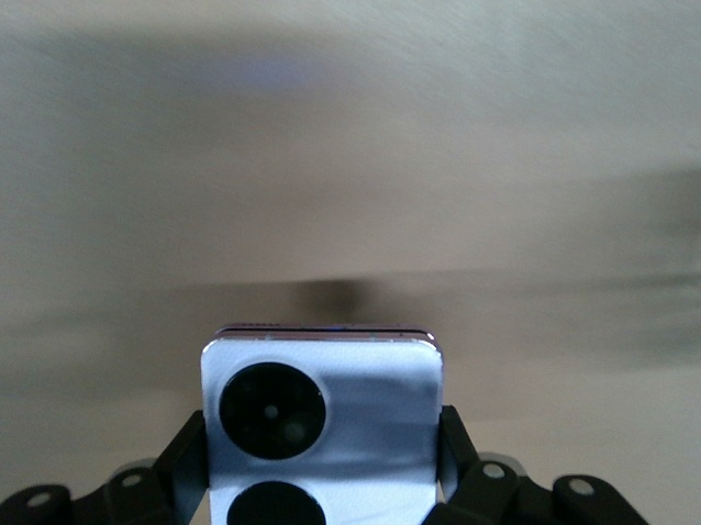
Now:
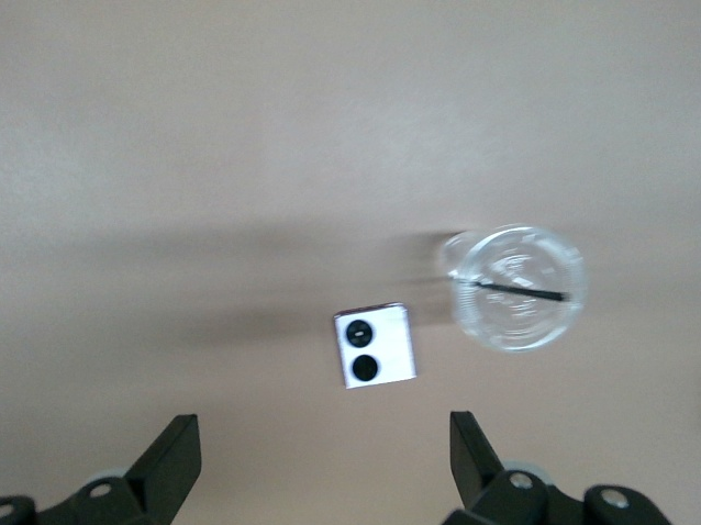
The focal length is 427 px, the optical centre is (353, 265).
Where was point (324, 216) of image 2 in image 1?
[449, 116]
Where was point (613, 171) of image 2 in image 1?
out of view
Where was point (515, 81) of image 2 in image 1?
out of view
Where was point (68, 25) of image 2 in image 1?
out of view
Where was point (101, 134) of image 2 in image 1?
out of view
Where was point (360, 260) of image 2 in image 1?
[525, 237]
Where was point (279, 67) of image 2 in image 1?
out of view
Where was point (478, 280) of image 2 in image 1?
out of view
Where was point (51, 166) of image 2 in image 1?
out of view
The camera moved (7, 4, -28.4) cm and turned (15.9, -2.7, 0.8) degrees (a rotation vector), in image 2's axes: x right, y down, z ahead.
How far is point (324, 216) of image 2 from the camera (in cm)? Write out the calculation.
Same point in image 1: (449, 116)
Lens distortion: small
Corrected for the turn = (449, 116) rotated by (-15.9, 2.7, -0.8) degrees = (463, 238)
Disparity in x = 463 - 324 = 139 px
Pixels from centre = 463 - 353 = 110 px
Depth = (focal length × move right - pixels from centre × move ahead) / disparity = (427 × 7 - 110 × (-28.4)) / 139 = (2989 - (-3124)) / 139 = 6113 / 139 = 44.0 cm
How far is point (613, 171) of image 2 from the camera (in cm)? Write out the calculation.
Same point in image 1: out of view, so can't triangulate
Estimated depth ≈ 43.8 cm
